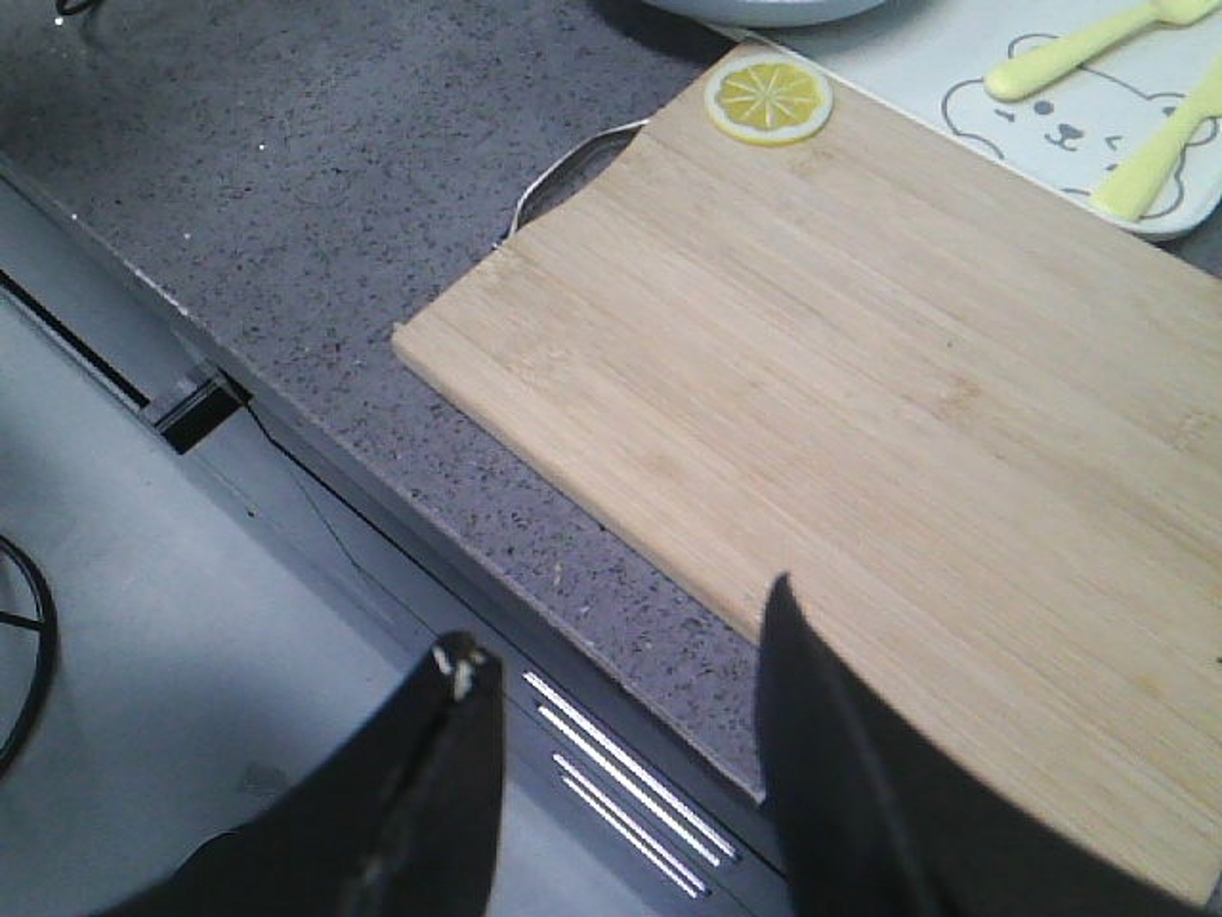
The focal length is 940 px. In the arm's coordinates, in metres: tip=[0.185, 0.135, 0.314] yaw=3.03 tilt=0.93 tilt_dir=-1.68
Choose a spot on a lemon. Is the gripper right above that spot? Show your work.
Lemon: pixel (770, 100)
Going straight down, the gripper lands at: (632, 895)
Offset right in the image ≈ 0.071 m
Offset up in the image ≈ 0.325 m
Image right, in the arm's axes = (cos(yaw), sin(yaw)) = (cos(3.03), sin(3.03)) = (-0.994, 0.111)
Image up, in the arm's axes = (-sin(yaw), cos(yaw)) = (-0.111, -0.994)
Move = offset right × image right + offset up × image up = 0.071 × (-0.994, 0.111) + 0.325 × (-0.111, -0.994) = (-0.107, -0.315) m
New position = tip + move = (0.185, 0.135) + (-0.107, -0.315) = (0.078, -0.180) m
Length of the move = √((-0.107)² + (-0.315)²) = 0.333 m
Lined up (within 0.02 m)? 0.333 ≥ 0.02, so no
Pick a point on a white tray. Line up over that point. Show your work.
White tray: pixel (919, 56)
Going straight down, the gripper lands at: (632, 895)
Offset right in the image ≈ 0.152 m
Offset up in the image ≈ 0.374 m
Image right, in the arm's axes = (cos(yaw), sin(yaw)) = (cos(3.03), sin(3.03)) = (-0.994, 0.111)
Image up, in the arm's axes = (-sin(yaw), cos(yaw)) = (-0.111, -0.994)
Move = offset right × image right + offset up × image up = 0.152 × (-0.994, 0.111) + 0.374 × (-0.111, -0.994) = (-0.193, -0.355) m
New position = tip + move = (0.185, 0.135) + (-0.193, -0.355) = (-0.008, -0.220) m
Length of the move = √((-0.193)² + (-0.355)²) = 0.404 m
Lined up already (within 0.02 m)? 0.404 ≥ 0.02, so no
